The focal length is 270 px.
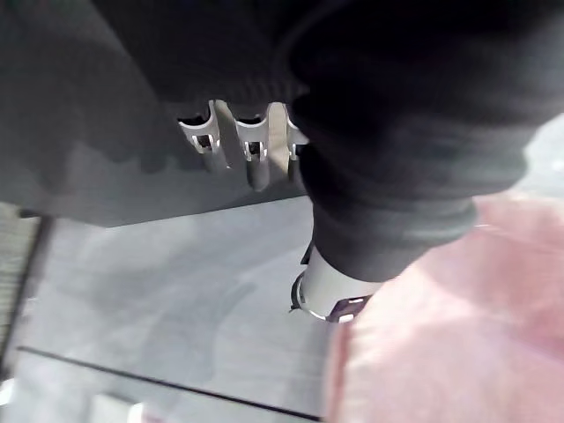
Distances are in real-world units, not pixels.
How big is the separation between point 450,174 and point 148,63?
0.257 feet

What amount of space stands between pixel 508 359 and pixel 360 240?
0.675 feet

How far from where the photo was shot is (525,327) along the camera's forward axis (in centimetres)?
19.0

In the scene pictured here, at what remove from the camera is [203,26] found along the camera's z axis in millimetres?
58

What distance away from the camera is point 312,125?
65mm

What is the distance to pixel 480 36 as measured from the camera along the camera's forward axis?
0.117ft

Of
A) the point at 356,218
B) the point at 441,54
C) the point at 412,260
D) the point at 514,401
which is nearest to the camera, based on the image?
the point at 441,54

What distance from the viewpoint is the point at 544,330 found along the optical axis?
0.607 feet

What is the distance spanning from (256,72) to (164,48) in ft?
0.074

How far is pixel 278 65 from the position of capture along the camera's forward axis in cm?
6.2

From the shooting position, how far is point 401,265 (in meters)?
0.085

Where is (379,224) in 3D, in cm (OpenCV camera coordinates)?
(2.1, 0.1, 6.2)

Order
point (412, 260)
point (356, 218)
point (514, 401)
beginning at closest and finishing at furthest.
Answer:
point (356, 218) → point (412, 260) → point (514, 401)

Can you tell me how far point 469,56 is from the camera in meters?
0.038

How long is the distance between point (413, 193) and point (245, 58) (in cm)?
5.0

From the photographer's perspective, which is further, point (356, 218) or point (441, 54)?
point (356, 218)

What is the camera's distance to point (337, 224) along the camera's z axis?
0.226ft

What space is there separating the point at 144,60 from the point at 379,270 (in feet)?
0.298

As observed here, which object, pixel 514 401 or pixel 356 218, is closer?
pixel 356 218

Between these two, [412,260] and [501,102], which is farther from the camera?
[412,260]

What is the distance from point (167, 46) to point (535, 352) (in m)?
0.270

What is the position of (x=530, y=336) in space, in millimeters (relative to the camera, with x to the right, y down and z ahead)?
(170, 83, 188)

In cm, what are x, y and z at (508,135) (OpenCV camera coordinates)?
(4.0, -1.6, 4.9)
